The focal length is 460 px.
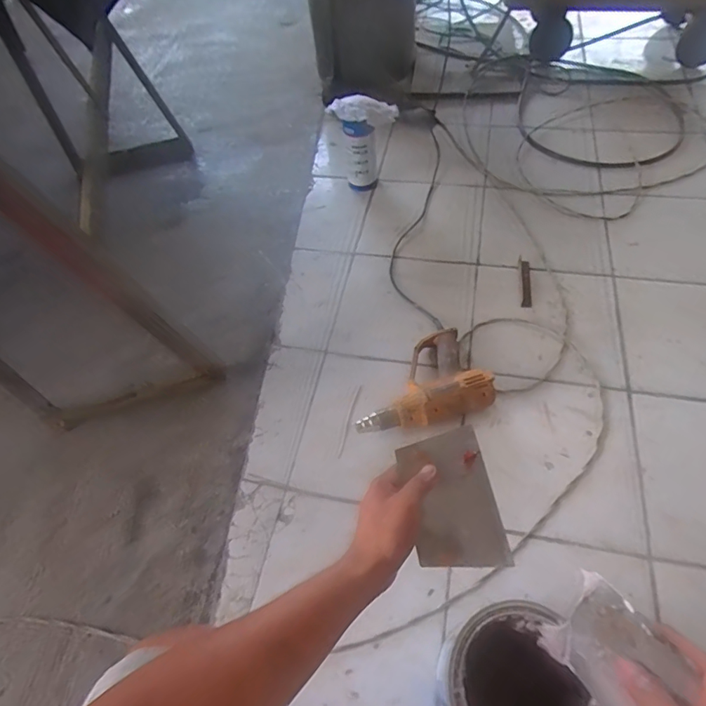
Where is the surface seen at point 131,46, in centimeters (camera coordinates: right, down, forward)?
(-95.6, -132.2, 198.7)

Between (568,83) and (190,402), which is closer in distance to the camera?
(190,402)

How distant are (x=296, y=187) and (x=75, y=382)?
0.811 meters

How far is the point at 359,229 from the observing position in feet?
4.107

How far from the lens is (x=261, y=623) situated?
14.45 inches

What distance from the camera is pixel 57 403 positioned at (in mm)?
1094

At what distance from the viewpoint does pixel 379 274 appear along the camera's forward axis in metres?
1.136

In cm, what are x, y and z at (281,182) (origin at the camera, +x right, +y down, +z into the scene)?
(-22.3, -53.5, 144.2)

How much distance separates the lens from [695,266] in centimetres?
108.8

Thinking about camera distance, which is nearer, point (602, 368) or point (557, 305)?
point (602, 368)

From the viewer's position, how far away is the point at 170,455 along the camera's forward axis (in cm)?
89.2

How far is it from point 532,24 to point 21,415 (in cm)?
228.6

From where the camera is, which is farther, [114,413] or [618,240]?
[618,240]

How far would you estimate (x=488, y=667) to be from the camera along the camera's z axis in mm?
661

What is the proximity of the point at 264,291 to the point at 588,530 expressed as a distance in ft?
2.813

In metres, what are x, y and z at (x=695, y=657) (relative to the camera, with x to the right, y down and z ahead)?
(0.237, 0.210, 0.318)

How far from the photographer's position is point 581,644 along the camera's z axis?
40.2cm

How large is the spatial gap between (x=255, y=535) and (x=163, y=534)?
0.166 meters

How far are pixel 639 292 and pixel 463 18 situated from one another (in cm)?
148.1

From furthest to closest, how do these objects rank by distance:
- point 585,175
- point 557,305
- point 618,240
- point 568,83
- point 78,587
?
point 568,83
point 585,175
point 618,240
point 557,305
point 78,587

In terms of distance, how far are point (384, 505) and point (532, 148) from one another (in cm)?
136.0

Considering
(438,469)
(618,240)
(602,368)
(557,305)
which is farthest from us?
(618,240)

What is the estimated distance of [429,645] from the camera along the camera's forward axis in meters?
0.695
